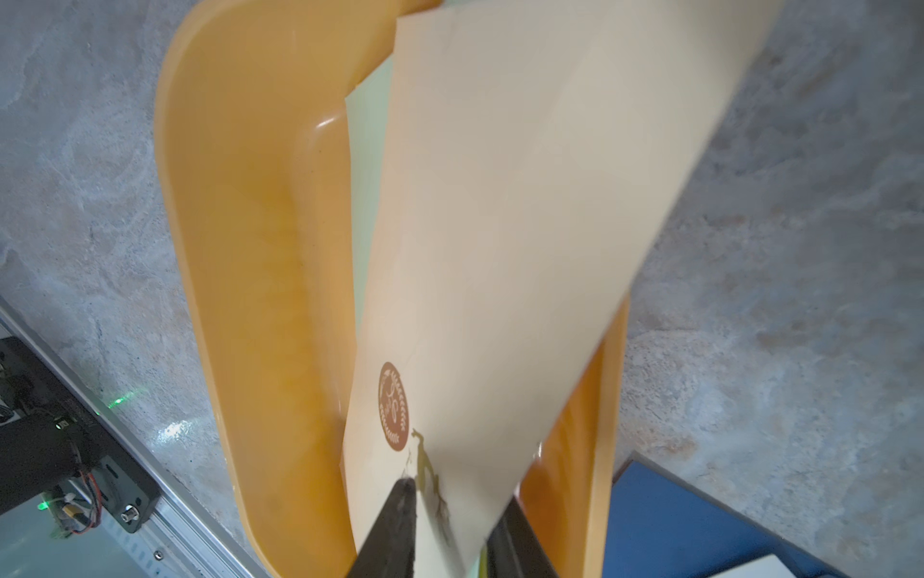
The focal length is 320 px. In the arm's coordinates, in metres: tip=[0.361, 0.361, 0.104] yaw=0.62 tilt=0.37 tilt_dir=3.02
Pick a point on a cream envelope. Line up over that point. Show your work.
Cream envelope: pixel (556, 107)
Going straight down, the gripper lands at: (449, 490)
Gap right in the picture ≈ 0.023 m
Gap up in the picture ≈ 0.089 m
Picture right, in the arm's axes = (cos(yaw), sin(yaw)) = (cos(0.62), sin(0.62)) = (0.814, 0.581)
Picture up, in the arm's axes = (-sin(yaw), cos(yaw)) = (-0.581, 0.814)
Move = gap right · picture right + gap up · picture up = 0.023 · (0.814, 0.581) + 0.089 · (-0.581, 0.814) = (-0.033, 0.086) m
New position = tip + move = (0.361, 0.361) + (-0.033, 0.086) = (0.328, 0.447) m
Length of the move = √((-0.033)² + 0.086²) = 0.092 m
Lined up before the move (within 0.02 m)? 0.092 ≥ 0.02, so no
